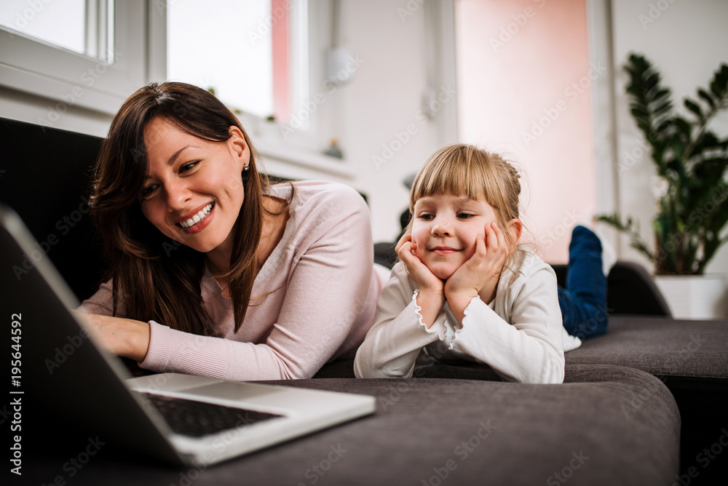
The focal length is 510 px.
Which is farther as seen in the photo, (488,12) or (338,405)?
(488,12)

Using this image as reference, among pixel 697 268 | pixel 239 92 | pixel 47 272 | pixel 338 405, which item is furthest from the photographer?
pixel 697 268

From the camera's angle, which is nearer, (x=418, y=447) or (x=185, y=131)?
(x=418, y=447)

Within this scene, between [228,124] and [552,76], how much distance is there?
3.22 m

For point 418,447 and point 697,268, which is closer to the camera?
point 418,447

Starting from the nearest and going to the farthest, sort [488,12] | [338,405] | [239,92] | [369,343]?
[338,405], [369,343], [239,92], [488,12]

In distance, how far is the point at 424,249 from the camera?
2.97 feet

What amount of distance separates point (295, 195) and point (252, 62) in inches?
56.1

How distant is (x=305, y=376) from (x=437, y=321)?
25 centimetres

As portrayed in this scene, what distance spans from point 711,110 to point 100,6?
3335 mm

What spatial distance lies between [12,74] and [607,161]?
332 centimetres

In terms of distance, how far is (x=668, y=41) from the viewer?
3.33m

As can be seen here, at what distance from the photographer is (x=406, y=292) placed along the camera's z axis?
0.95 meters

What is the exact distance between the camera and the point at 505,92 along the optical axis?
146 inches

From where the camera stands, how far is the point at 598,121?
344 centimetres

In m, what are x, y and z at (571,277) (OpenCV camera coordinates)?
(0.65, 0.11, 1.60)

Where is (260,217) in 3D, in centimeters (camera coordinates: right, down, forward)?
(-20, -5, 100)

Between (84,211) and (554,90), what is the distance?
3350 millimetres

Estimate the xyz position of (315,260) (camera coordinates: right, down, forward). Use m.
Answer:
(-0.09, 0.03, 0.94)

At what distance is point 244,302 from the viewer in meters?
0.97

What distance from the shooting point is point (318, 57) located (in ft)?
8.50

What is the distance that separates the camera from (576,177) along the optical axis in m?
3.52

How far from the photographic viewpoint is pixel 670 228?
304 centimetres
